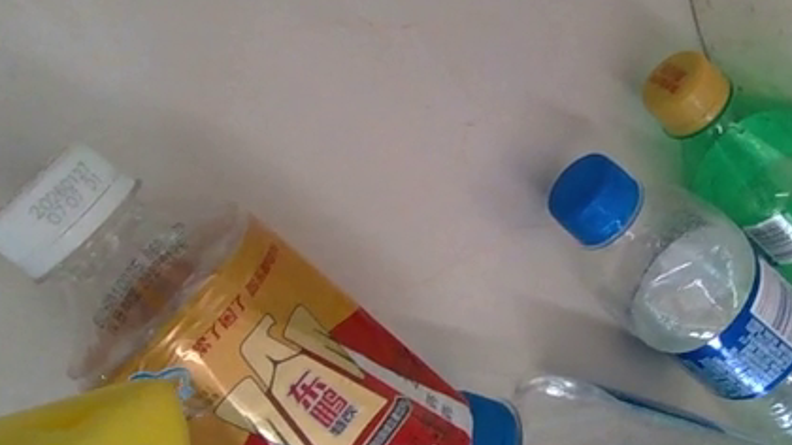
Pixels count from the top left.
Someone facing the camera is told to glance toward the yellow cap at column 685, row 93. With 12 o'clock straight ahead, should they glance nearer 3 o'clock or 9 o'clock?
9 o'clock

Which side edge, right or left, could the bottle at column 681, row 281 reach with the shorter sideways trip?
Right

With y growing downward, would a filter keeping objects whose y is smaller than the y of the bottle at column 681, row 281 keep the yellow cap at column 685, row 93?
Yes

